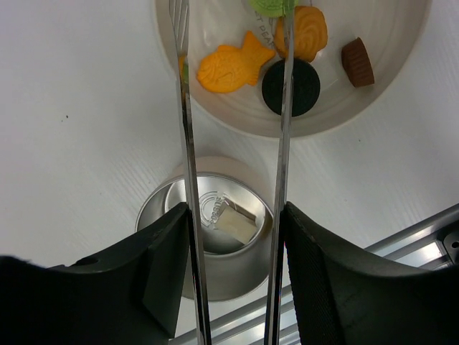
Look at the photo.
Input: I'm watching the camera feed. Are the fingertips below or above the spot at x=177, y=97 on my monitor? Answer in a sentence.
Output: In the picture, the fingertips are below the spot at x=177, y=97.
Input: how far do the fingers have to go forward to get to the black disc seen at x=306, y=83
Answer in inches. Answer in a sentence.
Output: The remaining forward travel before the fingers are even with the black disc seen at x=306, y=83 is 4.6 in.
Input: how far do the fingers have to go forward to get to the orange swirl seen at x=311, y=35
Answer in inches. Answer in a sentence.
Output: The remaining forward travel before the fingers are even with the orange swirl seen at x=311, y=35 is 5.4 in.
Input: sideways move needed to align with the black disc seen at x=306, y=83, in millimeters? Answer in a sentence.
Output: With respect to the gripper tips, the lateral displacement of the black disc seen at x=306, y=83 is 56 mm right.
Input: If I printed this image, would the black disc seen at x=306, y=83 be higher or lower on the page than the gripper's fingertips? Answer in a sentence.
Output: In the image, the black disc seen at x=306, y=83 appears higher than the gripper's fingertips.
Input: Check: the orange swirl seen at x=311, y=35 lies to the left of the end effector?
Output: no
